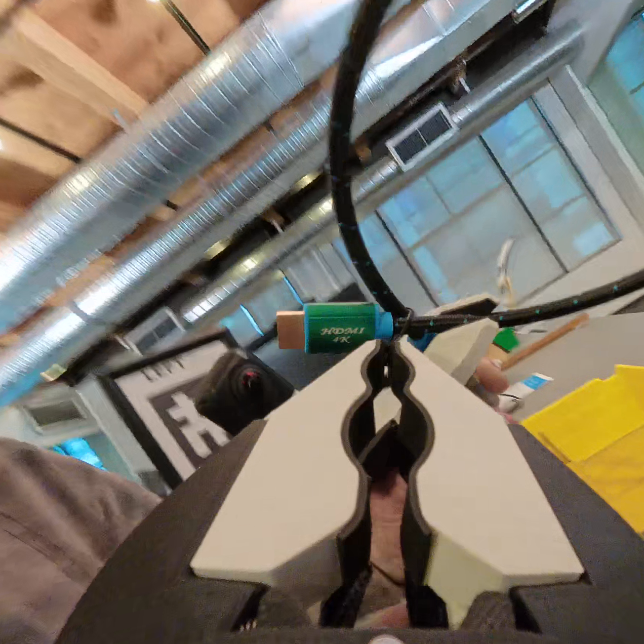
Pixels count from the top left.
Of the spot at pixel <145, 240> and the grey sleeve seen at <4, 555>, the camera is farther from the spot at pixel <145, 240>.
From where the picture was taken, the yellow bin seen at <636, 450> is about 33 centimetres away.
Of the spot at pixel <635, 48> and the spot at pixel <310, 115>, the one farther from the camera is the spot at pixel <635, 48>.
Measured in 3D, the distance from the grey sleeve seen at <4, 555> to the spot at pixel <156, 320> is 514 centimetres.
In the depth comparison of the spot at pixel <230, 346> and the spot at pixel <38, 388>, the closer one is the spot at pixel <230, 346>.
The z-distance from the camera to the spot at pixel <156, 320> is 516 centimetres.
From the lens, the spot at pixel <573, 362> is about 113 centimetres away.
